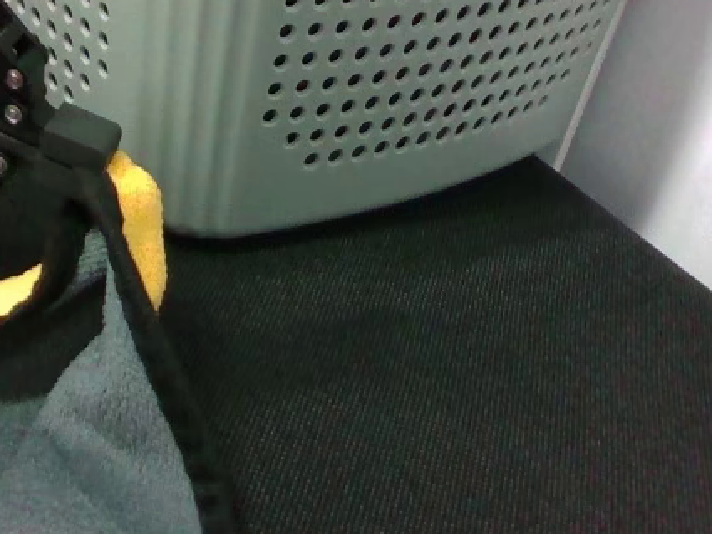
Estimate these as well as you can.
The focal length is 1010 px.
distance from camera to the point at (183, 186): 13.2 inches
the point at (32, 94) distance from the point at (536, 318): 7.7 inches
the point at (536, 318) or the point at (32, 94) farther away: The point at (536, 318)
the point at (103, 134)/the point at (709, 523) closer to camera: The point at (103, 134)
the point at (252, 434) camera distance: 11.3 inches
